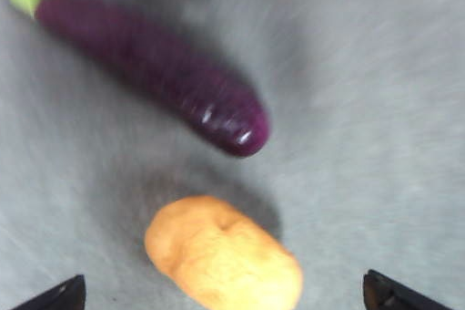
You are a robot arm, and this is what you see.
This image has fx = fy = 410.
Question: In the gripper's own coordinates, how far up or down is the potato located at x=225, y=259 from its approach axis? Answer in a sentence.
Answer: For the arm to point straight at the potato located at x=225, y=259, its up/down shift in the tool frame is 0.031 metres down.

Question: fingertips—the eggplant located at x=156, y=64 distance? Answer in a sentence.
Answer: Measured at the fingertips, my distance to the eggplant located at x=156, y=64 is 0.143 metres.

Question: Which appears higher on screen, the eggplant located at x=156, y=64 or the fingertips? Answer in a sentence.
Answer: The eggplant located at x=156, y=64 is higher in the photo.

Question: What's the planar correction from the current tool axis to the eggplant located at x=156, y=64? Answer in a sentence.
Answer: Aligning the claw with the eggplant located at x=156, y=64 in the gripper's own frame takes 0.038 metres left and 0.063 metres up.

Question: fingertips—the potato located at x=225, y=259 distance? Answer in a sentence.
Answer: Measured at the fingertips, my distance to the potato located at x=225, y=259 is 0.081 metres.

